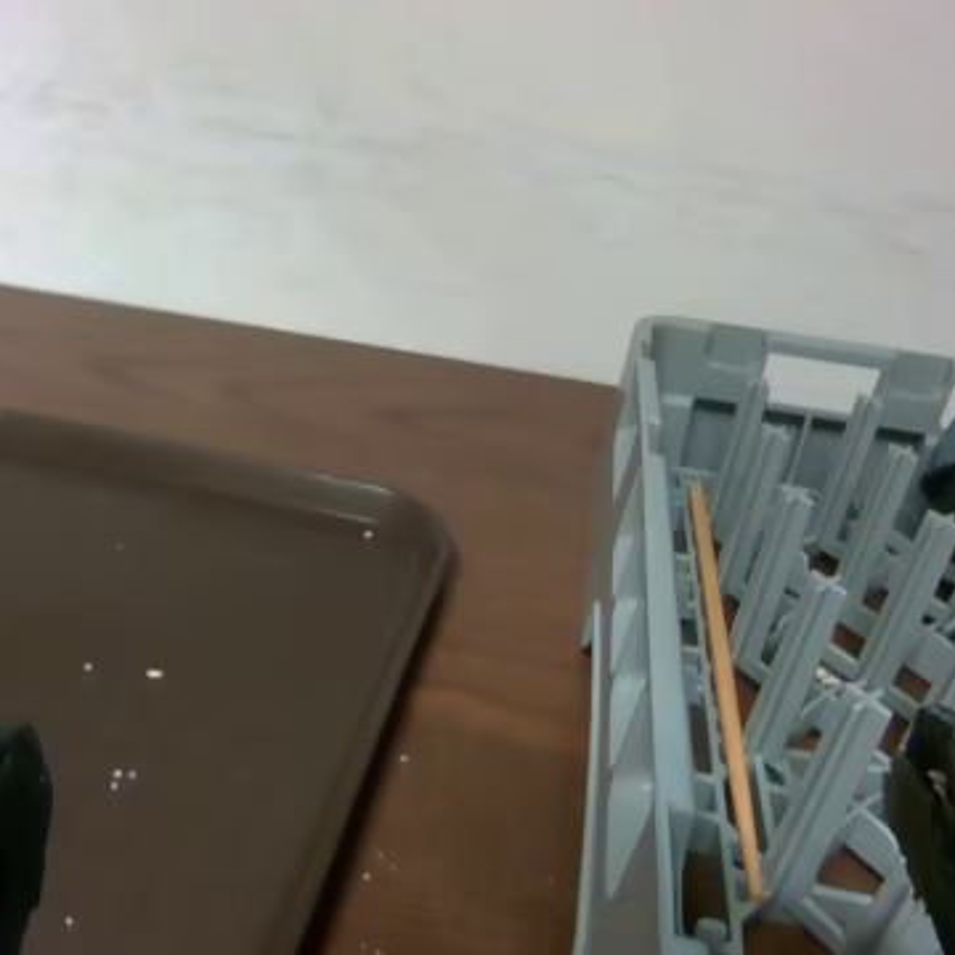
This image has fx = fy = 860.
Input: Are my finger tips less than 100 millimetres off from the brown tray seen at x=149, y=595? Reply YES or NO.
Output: NO
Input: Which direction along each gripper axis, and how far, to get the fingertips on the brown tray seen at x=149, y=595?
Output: left 133 millimetres; down 130 millimetres; forward 241 millimetres
